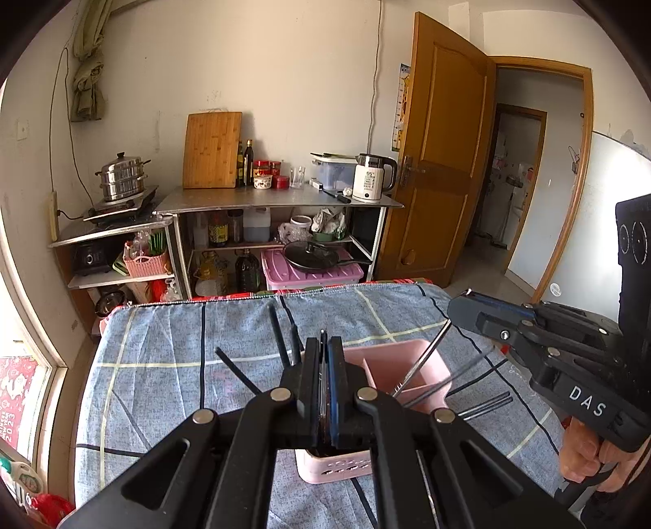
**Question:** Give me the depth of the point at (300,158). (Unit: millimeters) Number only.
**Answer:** 1377

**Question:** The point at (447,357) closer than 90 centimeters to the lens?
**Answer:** Yes.

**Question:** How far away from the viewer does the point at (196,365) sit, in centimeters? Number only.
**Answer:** 33.9

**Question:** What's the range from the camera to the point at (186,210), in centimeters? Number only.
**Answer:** 90.4

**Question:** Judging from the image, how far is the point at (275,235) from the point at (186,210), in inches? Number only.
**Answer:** 25.2

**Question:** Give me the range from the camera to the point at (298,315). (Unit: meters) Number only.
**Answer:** 0.464

